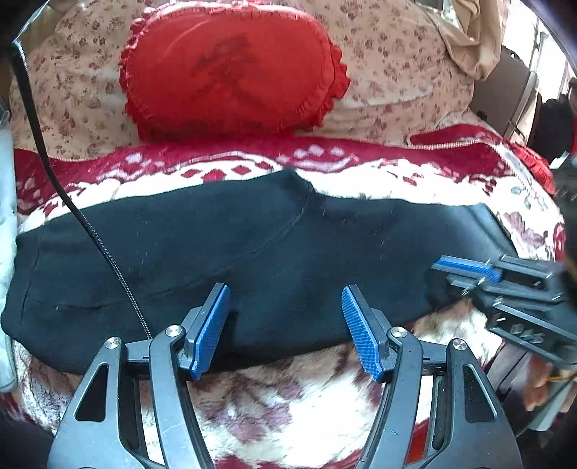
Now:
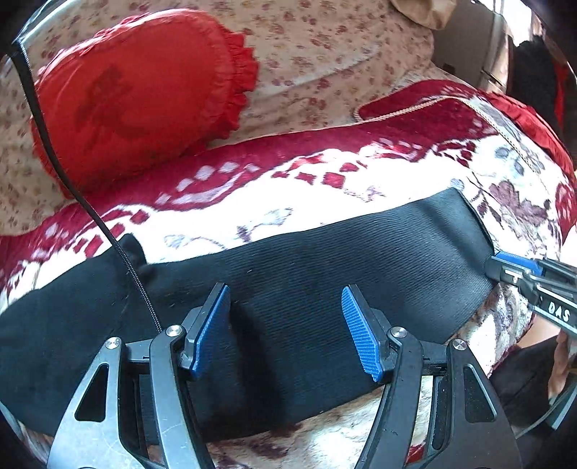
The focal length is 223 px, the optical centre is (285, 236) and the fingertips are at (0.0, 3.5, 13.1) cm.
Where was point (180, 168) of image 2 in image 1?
[289, 141]
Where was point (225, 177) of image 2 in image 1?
[336, 158]
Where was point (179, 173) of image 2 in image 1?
[291, 144]
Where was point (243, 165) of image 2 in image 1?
[348, 154]
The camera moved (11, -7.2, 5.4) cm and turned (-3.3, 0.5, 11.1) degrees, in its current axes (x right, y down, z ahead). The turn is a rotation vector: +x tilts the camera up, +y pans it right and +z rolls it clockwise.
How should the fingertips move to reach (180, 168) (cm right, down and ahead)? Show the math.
Same point in image 1: (289, 141)
Lens distortion: too large to triangulate
Depth by eye ~ 25.6 cm
Right of the camera ~ -13.7 cm
Down from the camera ~ -8.8 cm
Offset = (right, down, depth) - fingertips = (-13.7, -8.8, 25.6) - (0.0, 3.5, 13.1) = (-13.7, -12.3, 12.5) cm
Between the fingers? no
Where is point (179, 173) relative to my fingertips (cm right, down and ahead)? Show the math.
Same point in image 1: (291, 144)
Lens distortion: too large to triangulate
Depth by eye ~ 24.8 cm
Right of the camera ~ -13.3 cm
Down from the camera ~ -7.8 cm
Offset = (right, down, depth) - fingertips = (-13.3, -7.8, 24.8) - (0.0, 3.5, 13.1) = (-13.3, -11.3, 11.7) cm
Between the fingers? no
